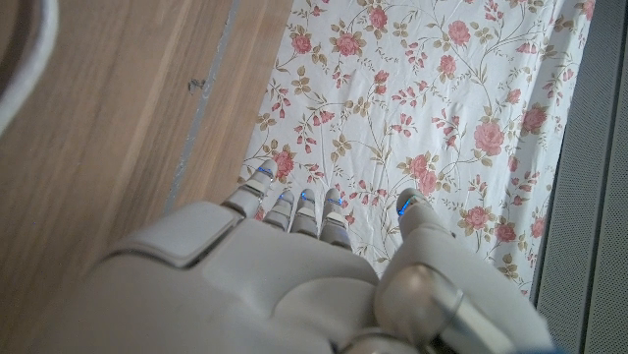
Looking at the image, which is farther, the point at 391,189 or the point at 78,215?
the point at 391,189

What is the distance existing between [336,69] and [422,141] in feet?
0.949

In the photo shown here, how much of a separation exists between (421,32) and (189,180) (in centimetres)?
66.0

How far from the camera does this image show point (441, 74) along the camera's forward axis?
59.5 centimetres

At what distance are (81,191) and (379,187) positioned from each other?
0.535 meters

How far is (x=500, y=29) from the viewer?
610 millimetres

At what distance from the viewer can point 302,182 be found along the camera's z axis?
551 mm

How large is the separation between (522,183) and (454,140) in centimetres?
23.4

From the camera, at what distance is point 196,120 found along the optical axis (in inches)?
10.17

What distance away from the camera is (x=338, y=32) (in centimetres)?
57.0

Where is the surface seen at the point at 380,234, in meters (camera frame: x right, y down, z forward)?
(0.164, 0.121, 0.575)

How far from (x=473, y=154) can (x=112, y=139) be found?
72.0 cm

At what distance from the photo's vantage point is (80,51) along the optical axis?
0.390 ft

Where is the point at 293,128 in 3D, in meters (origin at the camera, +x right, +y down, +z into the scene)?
(-0.061, -0.131, 0.551)

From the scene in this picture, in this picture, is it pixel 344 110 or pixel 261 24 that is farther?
pixel 344 110

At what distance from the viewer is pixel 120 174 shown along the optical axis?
0.553 feet

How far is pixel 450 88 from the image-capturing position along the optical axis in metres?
0.598

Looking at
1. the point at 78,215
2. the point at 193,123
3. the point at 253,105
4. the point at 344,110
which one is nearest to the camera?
the point at 78,215

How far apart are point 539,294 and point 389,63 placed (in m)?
1.427

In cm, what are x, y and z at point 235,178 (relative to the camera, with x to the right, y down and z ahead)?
(-18.5, -1.2, 48.6)

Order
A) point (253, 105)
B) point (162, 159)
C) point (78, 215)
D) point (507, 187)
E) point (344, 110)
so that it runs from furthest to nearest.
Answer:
point (507, 187) → point (344, 110) → point (253, 105) → point (162, 159) → point (78, 215)

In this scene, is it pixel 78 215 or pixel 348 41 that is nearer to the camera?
pixel 78 215

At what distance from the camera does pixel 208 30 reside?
0.231 metres
